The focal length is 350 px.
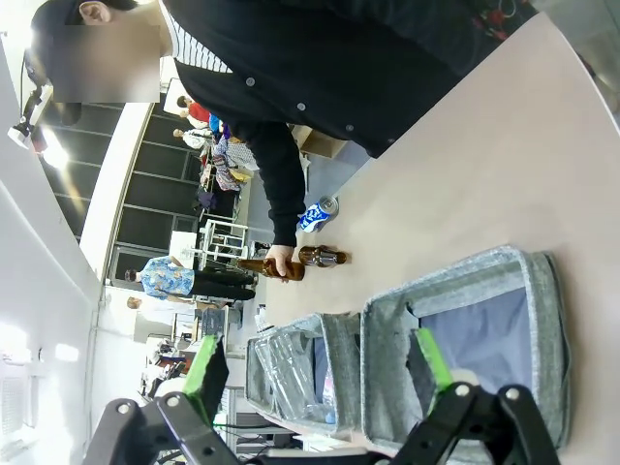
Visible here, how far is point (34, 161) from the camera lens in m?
2.293

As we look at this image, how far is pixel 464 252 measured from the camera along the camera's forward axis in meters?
0.456

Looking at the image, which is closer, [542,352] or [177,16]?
[542,352]

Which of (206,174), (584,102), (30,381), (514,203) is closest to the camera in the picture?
(584,102)

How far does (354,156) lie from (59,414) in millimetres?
4238

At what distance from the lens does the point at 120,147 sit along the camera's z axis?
5464mm

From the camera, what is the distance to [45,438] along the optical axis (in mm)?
2393

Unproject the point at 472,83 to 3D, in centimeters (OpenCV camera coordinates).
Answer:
(25.3, -24.2, 47.0)

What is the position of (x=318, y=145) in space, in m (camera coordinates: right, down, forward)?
(0.068, -0.818, 3.008)

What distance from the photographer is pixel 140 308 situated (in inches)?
193.97

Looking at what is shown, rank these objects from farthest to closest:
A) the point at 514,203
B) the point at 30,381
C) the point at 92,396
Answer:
the point at 92,396 > the point at 30,381 > the point at 514,203

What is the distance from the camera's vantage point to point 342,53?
488 millimetres

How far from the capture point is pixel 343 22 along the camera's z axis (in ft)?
1.464

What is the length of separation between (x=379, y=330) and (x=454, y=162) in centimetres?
28.5

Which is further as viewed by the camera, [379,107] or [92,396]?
[92,396]

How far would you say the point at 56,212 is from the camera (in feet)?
9.964

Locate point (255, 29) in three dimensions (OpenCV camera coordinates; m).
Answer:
(-0.081, -0.307, 0.446)

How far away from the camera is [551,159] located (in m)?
0.336

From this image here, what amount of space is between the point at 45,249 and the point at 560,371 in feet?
12.645

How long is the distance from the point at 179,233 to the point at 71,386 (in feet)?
9.588

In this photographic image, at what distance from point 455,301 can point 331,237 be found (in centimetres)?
45.1

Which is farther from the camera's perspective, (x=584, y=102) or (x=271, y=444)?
(x=271, y=444)

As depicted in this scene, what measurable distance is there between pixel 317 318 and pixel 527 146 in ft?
1.444
